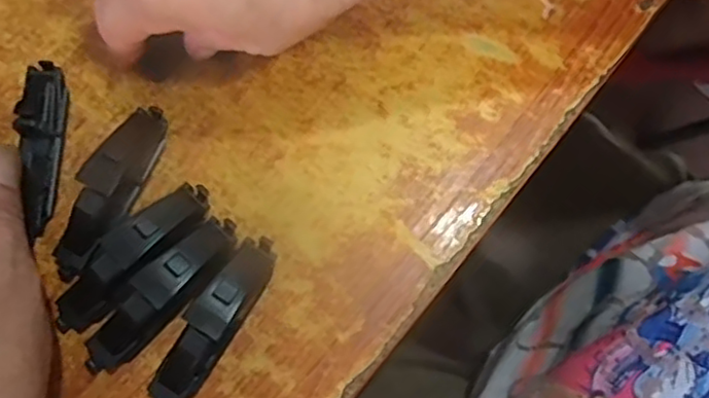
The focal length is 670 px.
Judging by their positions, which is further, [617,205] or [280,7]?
[617,205]

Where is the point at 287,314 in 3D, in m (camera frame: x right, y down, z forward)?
(-0.029, 0.050, 0.291)

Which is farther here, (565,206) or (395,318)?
(565,206)

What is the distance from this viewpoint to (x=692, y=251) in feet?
1.03

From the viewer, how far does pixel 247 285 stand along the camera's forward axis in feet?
0.91

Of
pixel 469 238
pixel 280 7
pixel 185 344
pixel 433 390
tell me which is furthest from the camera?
pixel 433 390

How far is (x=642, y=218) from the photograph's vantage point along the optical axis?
1.470ft

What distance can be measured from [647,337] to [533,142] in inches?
3.88

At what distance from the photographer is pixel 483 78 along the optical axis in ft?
1.05

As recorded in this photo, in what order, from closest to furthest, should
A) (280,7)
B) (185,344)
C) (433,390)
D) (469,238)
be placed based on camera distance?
1. (280,7)
2. (185,344)
3. (469,238)
4. (433,390)

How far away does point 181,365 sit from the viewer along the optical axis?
0.27 meters

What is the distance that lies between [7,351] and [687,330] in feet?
0.83

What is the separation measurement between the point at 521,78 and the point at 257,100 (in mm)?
125

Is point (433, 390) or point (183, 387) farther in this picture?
point (433, 390)

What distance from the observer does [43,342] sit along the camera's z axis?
9.73 inches

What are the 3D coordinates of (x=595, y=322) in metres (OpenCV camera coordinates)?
(0.128, 0.066, 0.357)

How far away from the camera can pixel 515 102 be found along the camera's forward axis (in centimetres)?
31.7

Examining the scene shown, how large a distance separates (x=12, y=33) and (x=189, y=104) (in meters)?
0.10

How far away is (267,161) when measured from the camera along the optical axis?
310mm

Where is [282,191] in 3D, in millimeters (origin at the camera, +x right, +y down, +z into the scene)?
(-33, -3, 306)

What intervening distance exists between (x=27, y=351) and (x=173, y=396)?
0.06m

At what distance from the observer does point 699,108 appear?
0.94 m

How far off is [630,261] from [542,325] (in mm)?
71
